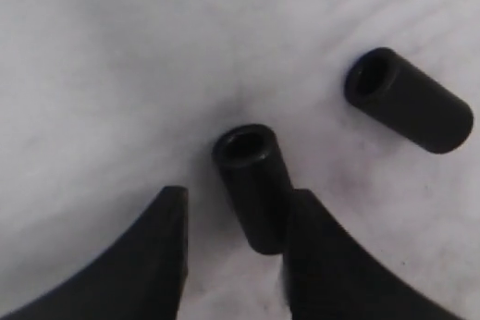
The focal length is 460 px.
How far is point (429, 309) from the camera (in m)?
0.067
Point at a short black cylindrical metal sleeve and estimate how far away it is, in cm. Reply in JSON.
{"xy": [386, 86], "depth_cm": 11.5}
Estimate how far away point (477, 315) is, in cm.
18.3
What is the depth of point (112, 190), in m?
0.123
